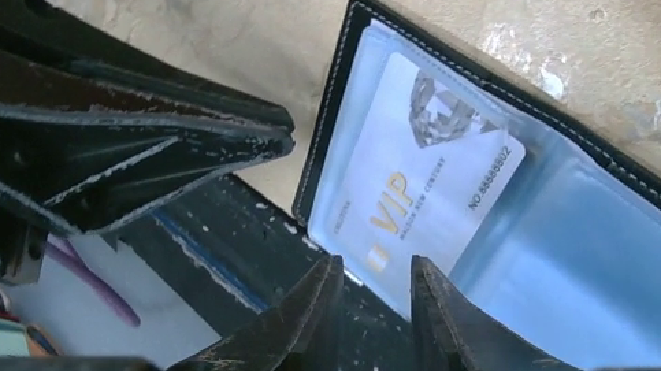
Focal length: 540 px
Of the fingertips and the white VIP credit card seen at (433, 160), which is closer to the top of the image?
the white VIP credit card seen at (433, 160)

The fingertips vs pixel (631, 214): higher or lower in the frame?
lower

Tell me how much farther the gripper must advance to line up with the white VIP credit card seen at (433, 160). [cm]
4.0 cm

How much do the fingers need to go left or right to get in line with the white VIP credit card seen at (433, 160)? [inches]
right: 0.7 in

